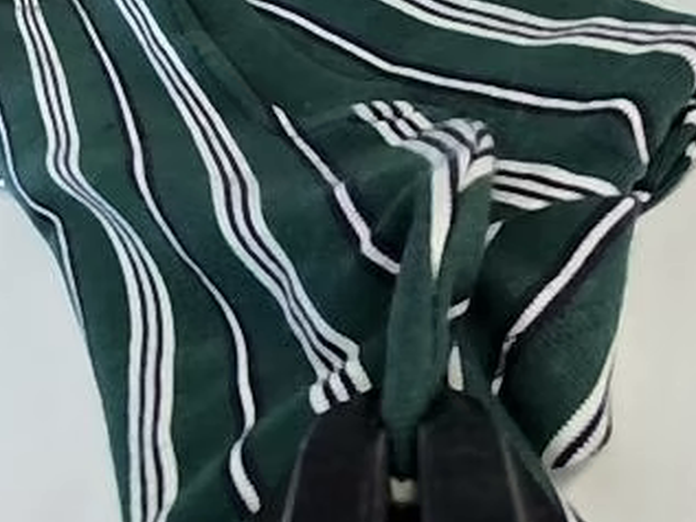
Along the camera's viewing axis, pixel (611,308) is 5.4 inches out.
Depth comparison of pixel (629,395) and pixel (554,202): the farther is pixel (554,202).
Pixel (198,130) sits 9.1 inches from the camera.
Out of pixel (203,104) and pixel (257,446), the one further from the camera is pixel (203,104).
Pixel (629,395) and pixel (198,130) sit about 6.4 inches from each other.
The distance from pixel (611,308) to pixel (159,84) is 7.4 inches.
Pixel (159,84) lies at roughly 10.1 inches from the camera.
